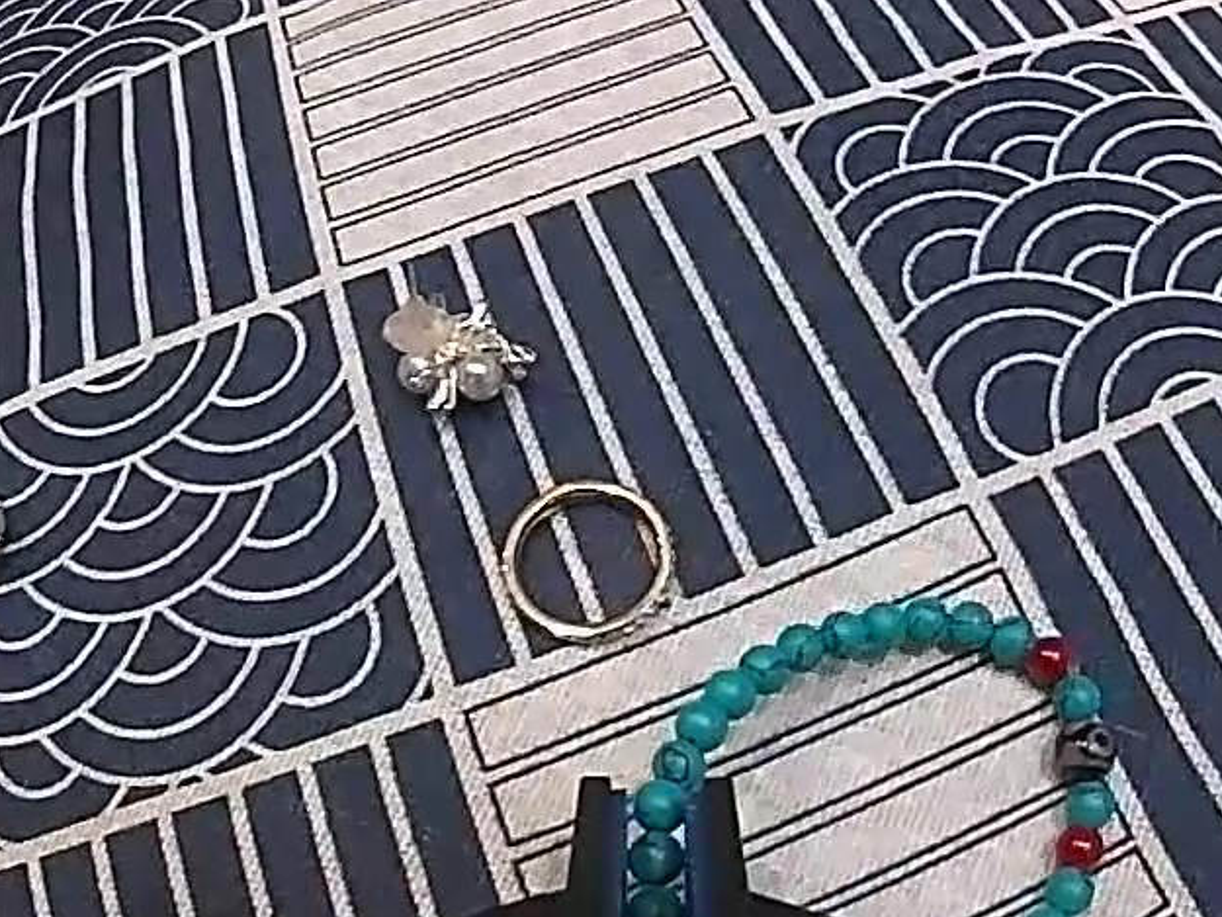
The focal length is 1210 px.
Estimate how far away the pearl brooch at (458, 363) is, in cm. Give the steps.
True size ≈ 2.0 cm
Endpoints: (396, 311), (499, 398)
Size in the image = √((499 - 396)² + (398 - 311)²) = 135 px
Distance from the camera = focal length × true size / size in the image = 1210 × 2.0 / 135 = 17.9 cm
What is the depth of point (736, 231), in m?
0.185
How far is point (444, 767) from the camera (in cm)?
15.0
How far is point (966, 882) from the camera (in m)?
0.138
